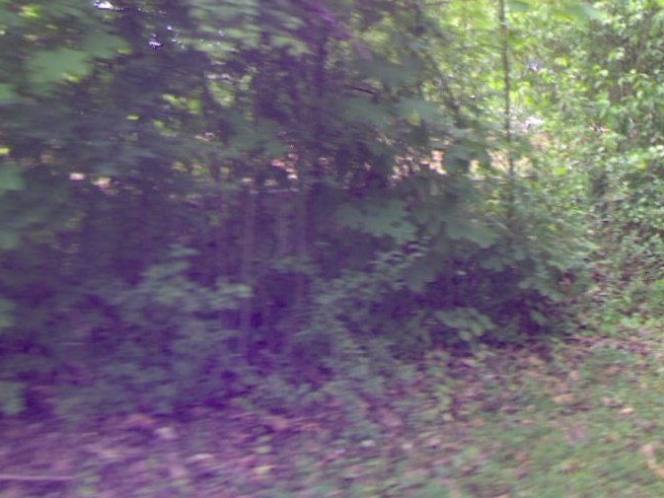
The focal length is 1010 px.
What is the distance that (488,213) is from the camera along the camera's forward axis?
6.19m

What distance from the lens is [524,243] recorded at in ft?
19.3

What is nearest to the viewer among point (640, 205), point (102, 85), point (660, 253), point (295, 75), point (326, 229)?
point (102, 85)

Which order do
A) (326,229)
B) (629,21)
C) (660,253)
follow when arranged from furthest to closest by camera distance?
(629,21), (660,253), (326,229)

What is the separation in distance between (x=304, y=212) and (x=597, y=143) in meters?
4.22

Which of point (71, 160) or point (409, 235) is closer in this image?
point (71, 160)

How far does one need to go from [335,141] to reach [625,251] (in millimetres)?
3144

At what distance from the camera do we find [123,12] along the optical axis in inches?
154

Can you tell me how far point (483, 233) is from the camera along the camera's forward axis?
19.3 feet

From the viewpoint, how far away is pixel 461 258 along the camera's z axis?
6975 millimetres

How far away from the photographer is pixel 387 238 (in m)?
4.94

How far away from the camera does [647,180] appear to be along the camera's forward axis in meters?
7.73

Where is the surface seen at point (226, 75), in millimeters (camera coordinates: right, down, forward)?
(-519, -812, 4846)

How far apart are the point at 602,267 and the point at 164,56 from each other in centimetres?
384

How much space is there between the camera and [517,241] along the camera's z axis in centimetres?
592

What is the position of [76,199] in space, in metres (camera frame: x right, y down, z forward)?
(-0.93, -0.17, 3.61)

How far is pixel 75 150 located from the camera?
3.54m

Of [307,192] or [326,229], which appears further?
[326,229]

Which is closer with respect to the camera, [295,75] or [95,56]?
[95,56]

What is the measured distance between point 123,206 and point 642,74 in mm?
5967

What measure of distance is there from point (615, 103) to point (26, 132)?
5454 mm

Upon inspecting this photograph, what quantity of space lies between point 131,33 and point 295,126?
0.93 meters

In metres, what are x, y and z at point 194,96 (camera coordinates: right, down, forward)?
(-0.65, -0.69, 4.67)
